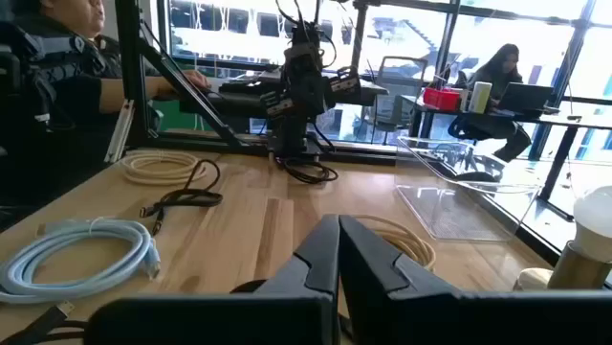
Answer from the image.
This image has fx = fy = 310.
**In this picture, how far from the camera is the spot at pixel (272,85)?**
1.133 m

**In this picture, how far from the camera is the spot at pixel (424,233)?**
0.481 m

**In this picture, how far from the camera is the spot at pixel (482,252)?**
0.446 m

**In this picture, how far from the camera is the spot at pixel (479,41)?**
3.311 m

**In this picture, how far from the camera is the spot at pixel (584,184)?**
3.187 m

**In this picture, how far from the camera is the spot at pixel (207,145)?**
0.743 m

